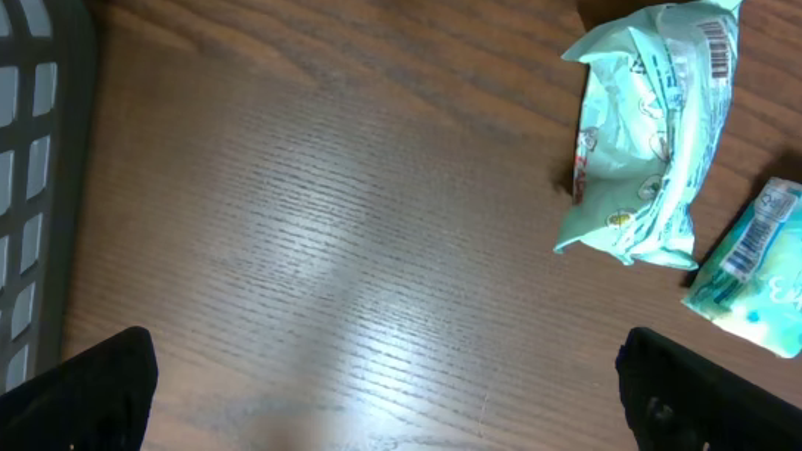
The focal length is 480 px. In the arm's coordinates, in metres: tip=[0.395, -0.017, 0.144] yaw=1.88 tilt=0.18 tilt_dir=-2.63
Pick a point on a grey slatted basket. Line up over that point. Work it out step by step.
Grey slatted basket: at (2, 40)
Where the gripper would land: (393, 170)
Gap right in the picture: about -0.132 m
Gap up in the picture: about 0.061 m
Picture right, in the arm's axes = (cos(yaw), sin(yaw)) = (cos(1.88), sin(1.88)) = (-0.304, 0.953)
Picture up, in the arm's axes = (-sin(yaw), cos(yaw)) = (-0.953, -0.304)
Move = gap right * picture right + gap up * picture up = -0.132 * (-0.304, 0.953) + 0.061 * (-0.953, -0.304) = (-0.018, -0.144) m
Goal = tip + move = (0.395, -0.017) + (-0.018, -0.144) = (0.377, -0.161) m
Distance to move = sqrt((-0.018)^2 + (-0.144)^2) = 0.145 m
Lined up to begin with (within 0.02 m)? 0.145 >= 0.02, so no
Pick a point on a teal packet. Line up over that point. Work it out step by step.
Teal packet: at (661, 55)
Where the gripper would land: (393, 170)
Gap right in the picture: about 0.101 m
Gap up in the picture: about 0.058 m
Picture right, in the arm's axes = (cos(yaw), sin(yaw)) = (cos(1.88), sin(1.88)) = (-0.304, 0.953)
Picture up, in the arm's axes = (-sin(yaw), cos(yaw)) = (-0.953, -0.304)
Move = gap right * picture right + gap up * picture up = 0.101 * (-0.304, 0.953) + 0.058 * (-0.953, -0.304) = (-0.086, 0.079) m
Goal = tip + move = (0.395, -0.017) + (-0.086, 0.079) = (0.309, 0.062) m
Distance to move = sqrt((-0.086)^2 + 0.079^2) = 0.117 m
Lined up to begin with (within 0.02 m)? 0.117 >= 0.02, so no
